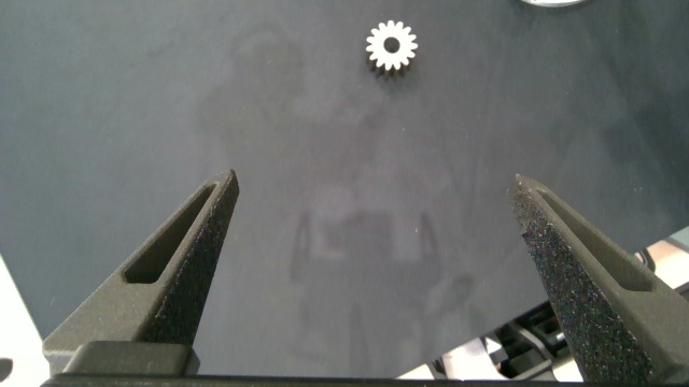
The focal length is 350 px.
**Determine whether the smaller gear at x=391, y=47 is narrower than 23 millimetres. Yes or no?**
no

